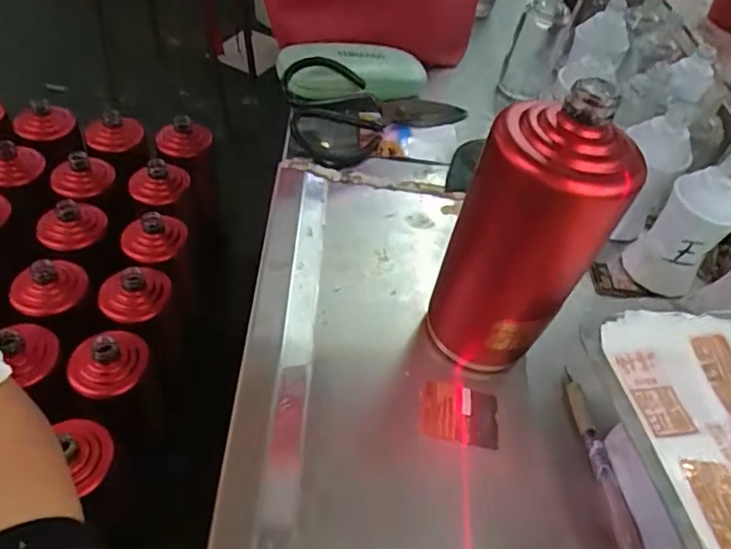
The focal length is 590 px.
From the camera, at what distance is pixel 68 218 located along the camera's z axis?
0.689 metres

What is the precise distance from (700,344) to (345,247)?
25.5 centimetres

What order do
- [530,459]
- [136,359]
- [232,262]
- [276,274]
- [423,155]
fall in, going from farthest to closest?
[232,262]
[136,359]
[423,155]
[276,274]
[530,459]

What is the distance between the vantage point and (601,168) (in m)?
0.295

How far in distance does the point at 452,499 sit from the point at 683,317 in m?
0.195

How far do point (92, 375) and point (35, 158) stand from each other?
0.345 metres

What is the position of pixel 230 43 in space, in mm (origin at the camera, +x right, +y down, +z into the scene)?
(-355, -605, 1547)

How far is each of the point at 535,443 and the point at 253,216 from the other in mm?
697

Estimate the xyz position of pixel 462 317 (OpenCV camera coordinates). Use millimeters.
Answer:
(64, 29, 392)

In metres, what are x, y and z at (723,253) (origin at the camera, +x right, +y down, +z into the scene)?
(0.314, -0.019, 0.516)

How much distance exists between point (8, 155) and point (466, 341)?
648 millimetres

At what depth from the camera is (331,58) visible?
0.560 meters

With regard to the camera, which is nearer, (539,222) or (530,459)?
(539,222)

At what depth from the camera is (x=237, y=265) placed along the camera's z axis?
33.34 inches

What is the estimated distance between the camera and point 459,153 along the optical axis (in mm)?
551

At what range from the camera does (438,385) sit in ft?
1.291

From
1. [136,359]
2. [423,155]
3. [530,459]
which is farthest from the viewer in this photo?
[136,359]

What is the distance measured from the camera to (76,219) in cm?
70.6

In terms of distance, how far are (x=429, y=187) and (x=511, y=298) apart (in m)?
0.199

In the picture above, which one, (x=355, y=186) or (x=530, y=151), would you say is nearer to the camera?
(x=530, y=151)

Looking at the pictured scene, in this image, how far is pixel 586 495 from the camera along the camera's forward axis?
35.5 centimetres

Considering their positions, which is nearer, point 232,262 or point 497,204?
point 497,204

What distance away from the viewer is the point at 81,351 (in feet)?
1.940
